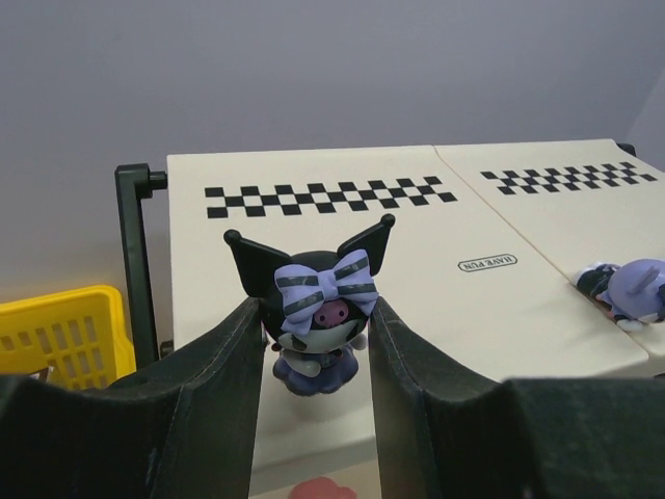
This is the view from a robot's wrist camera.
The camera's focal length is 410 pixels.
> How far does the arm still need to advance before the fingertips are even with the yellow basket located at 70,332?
Approximately 14.6 cm.
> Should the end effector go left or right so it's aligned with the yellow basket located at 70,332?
Left.
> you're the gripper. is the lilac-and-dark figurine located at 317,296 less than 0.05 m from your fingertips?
Yes.
